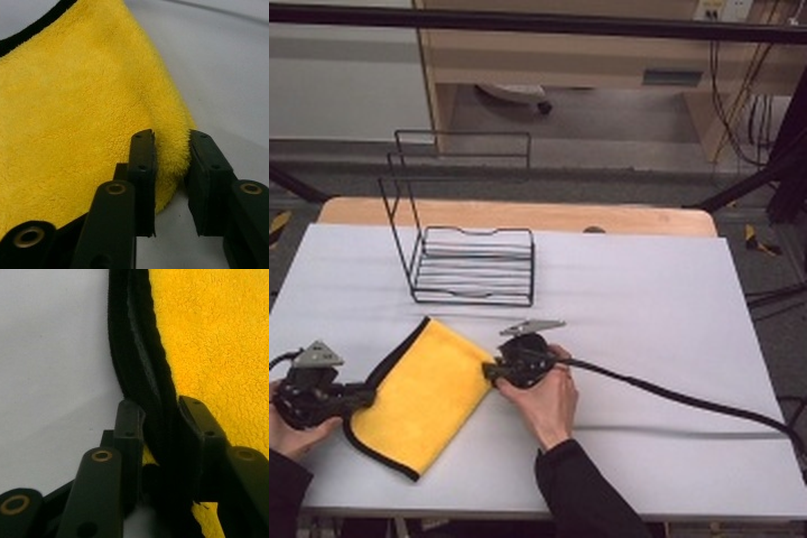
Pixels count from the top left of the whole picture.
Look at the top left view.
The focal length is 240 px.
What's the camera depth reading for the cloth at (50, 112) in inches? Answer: 5.7 in.
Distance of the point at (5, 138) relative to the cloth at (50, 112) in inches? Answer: 1.1 in.
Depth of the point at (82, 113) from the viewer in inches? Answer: 5.3 in.
